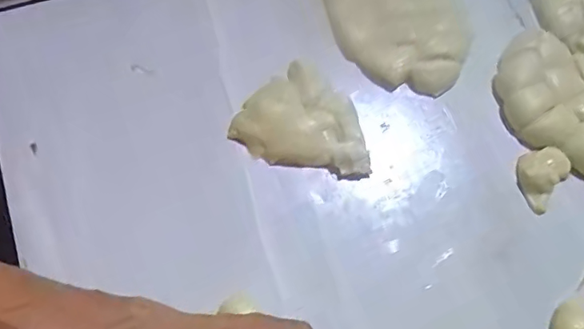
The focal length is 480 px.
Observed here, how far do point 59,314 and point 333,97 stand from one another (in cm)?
26.6

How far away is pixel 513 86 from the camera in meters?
0.43

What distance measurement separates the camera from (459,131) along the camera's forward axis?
435 mm

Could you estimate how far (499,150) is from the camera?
0.43 meters

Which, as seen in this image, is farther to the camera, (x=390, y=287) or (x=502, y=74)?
(x=502, y=74)

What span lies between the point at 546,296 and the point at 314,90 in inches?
9.92

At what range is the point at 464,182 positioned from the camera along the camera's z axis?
419mm

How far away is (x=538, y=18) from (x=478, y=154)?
16.6 centimetres

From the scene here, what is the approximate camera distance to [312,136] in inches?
16.15

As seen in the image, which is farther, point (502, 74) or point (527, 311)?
point (502, 74)

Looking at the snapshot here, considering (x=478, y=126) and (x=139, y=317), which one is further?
(x=478, y=126)

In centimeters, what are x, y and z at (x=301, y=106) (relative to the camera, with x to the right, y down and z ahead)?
(0.8, -5.0, 41.6)

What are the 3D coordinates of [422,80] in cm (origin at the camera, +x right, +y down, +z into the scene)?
(11.9, -7.7, 44.0)

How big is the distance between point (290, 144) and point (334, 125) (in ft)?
0.14

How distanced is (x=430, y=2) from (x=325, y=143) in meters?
0.18

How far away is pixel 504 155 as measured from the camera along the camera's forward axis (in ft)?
1.40

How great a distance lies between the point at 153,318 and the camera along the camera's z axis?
0.937 feet

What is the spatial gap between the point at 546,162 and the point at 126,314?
1.139 ft

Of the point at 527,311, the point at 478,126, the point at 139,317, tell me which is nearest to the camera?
the point at 139,317

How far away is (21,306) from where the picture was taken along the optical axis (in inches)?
10.76

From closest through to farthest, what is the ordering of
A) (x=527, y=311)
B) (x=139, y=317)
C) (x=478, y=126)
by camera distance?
(x=139, y=317) → (x=527, y=311) → (x=478, y=126)

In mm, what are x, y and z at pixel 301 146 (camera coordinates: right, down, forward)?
(8, -15, 411)

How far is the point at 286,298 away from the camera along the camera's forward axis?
0.39 m
